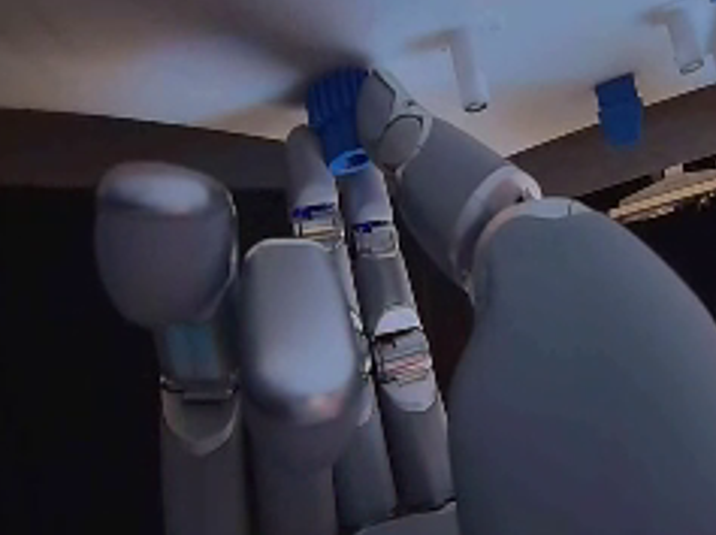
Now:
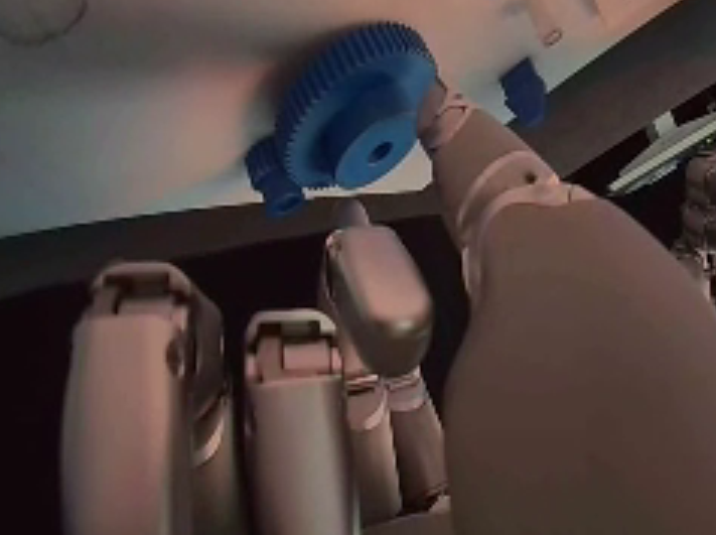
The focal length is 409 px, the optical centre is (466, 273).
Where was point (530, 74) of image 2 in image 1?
[629, 90]
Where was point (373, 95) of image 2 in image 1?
moved
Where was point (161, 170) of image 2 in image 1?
[193, 71]
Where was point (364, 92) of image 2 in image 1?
moved
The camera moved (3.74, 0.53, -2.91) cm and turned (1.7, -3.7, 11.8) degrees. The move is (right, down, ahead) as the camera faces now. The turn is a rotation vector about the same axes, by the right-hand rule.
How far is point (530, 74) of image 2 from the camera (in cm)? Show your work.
In image 1: (629, 90)
Lens distortion: too large to triangulate
Estimated depth: about 18.8 cm
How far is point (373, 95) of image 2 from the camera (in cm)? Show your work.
In image 1: it moved, so can't triangulate
Estimated depth: about 12.3 cm
